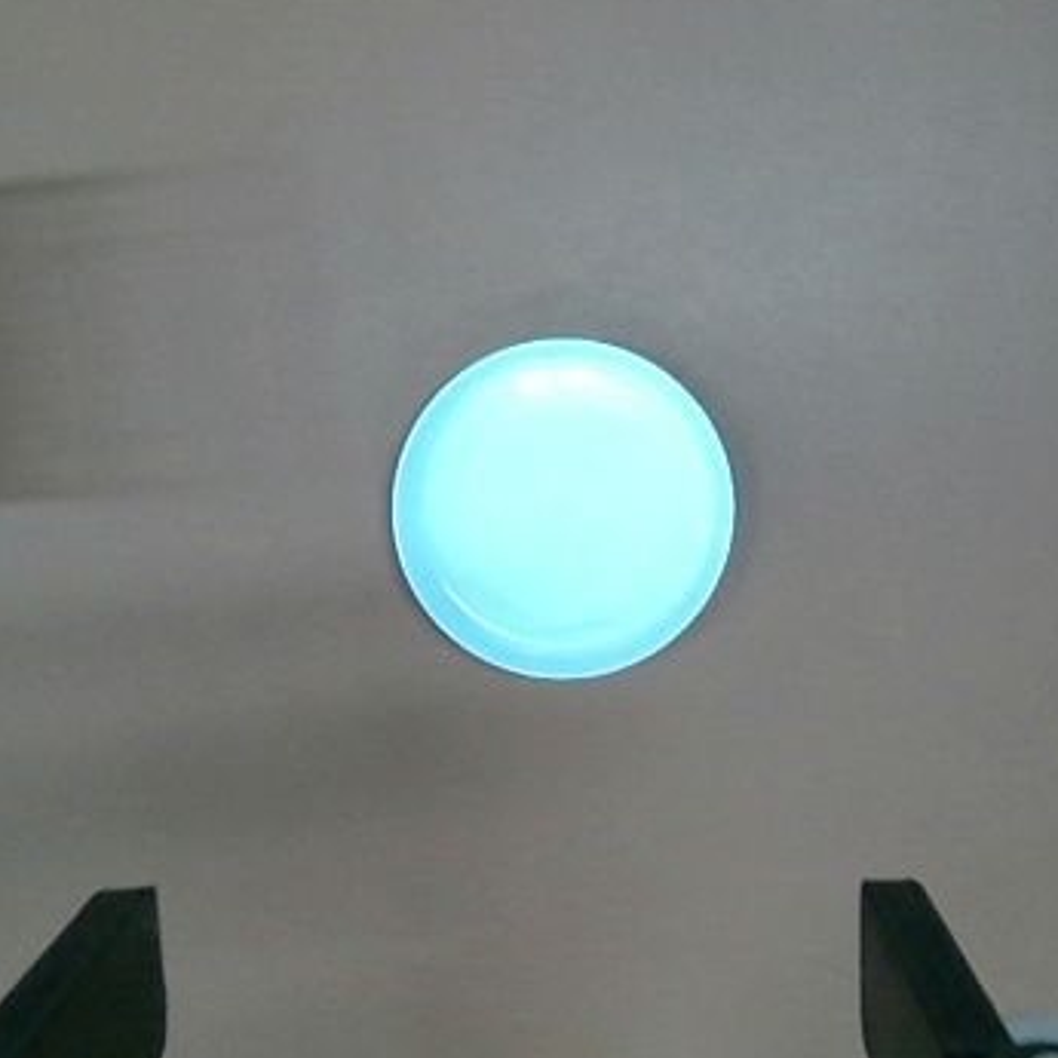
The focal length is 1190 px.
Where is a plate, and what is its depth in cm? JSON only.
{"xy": [568, 510], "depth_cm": 65.9}
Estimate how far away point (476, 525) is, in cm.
65.8
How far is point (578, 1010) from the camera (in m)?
0.685
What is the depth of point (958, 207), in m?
0.652
